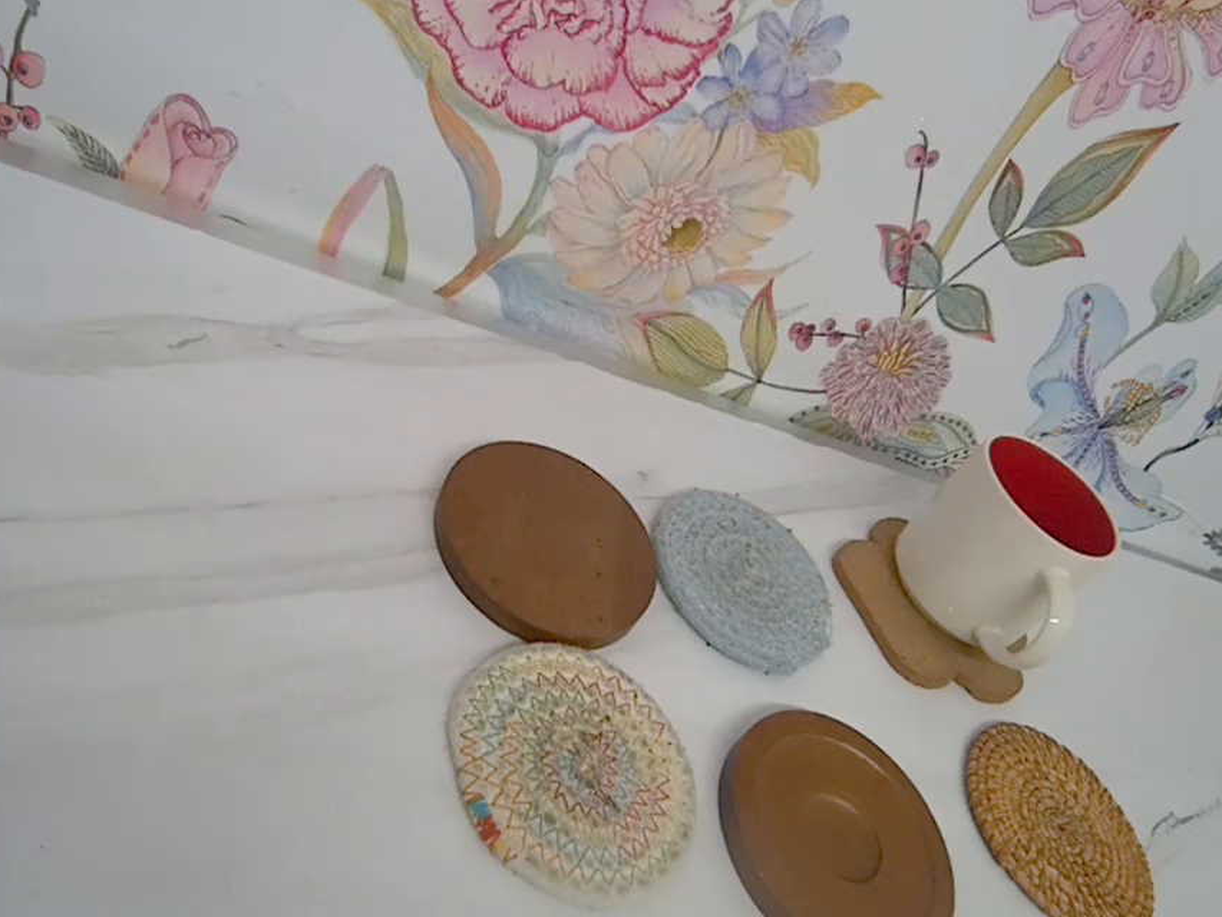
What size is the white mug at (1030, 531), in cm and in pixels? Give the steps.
Physical size: about 11.0 cm
Edge pixels: (945, 629), (1078, 476)
Size in the image = sqrt((1078 - 945)^2 + (629 - 476)^2) = 203 px
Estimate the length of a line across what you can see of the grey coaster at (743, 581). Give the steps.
Physical size: about 10.3 cm
Edge pixels: (668, 501), (814, 657)
Size in the image = sqrt((814 - 668)^2 + (657 - 501)^2) = 214 px
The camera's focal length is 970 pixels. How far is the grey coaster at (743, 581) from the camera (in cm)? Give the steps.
Distance = focal length * physical size / size in the image = 970 * 10.3 / 214 = 46.7 cm
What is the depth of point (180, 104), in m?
0.50
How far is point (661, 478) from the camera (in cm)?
52.4
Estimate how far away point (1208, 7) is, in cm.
49.5
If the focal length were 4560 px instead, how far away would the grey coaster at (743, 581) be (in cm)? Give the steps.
Distance = focal length * physical size / size in the image = 4560 * 10.3 / 214 = 219.5 cm
